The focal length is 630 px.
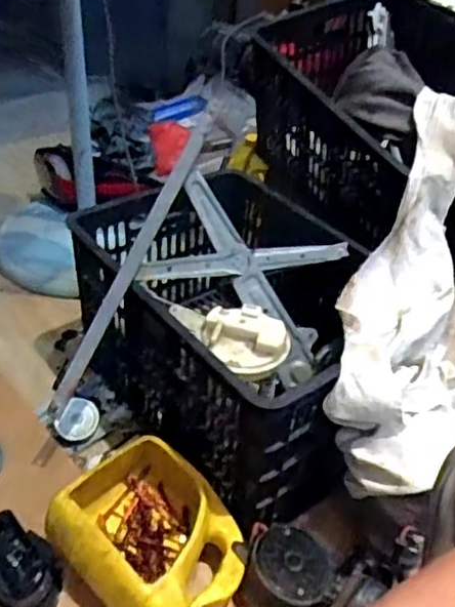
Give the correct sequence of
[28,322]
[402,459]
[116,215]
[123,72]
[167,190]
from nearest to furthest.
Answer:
[402,459] < [167,190] < [116,215] < [28,322] < [123,72]

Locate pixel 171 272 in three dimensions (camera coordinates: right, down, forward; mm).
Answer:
(-78, -44, 887)

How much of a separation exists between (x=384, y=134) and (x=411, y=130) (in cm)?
4.3

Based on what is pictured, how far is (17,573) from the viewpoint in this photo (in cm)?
76.3

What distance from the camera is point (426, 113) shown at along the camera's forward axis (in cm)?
97.7

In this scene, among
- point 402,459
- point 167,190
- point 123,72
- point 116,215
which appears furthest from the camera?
point 123,72

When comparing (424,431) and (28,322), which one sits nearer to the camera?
(424,431)

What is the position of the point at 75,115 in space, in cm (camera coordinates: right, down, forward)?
(-31.3, -38.7, 129.2)

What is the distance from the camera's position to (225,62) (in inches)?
66.68

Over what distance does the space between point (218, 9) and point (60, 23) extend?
0.939 metres

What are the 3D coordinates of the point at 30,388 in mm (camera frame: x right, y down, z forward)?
(-345, 147, 1130)

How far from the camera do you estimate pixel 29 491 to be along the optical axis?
92.8 centimetres

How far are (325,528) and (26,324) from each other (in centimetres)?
66.7

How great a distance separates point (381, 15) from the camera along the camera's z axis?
119.0 centimetres

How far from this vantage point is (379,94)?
3.370ft

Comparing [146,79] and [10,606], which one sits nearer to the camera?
[10,606]

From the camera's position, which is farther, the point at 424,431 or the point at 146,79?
the point at 146,79

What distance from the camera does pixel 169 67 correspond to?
83.54 inches

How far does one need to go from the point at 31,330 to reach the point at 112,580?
0.598 m

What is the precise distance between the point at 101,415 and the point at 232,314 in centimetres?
34.4

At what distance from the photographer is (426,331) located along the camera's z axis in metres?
0.835

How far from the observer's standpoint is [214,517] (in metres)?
0.833

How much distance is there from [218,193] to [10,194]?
0.643 meters
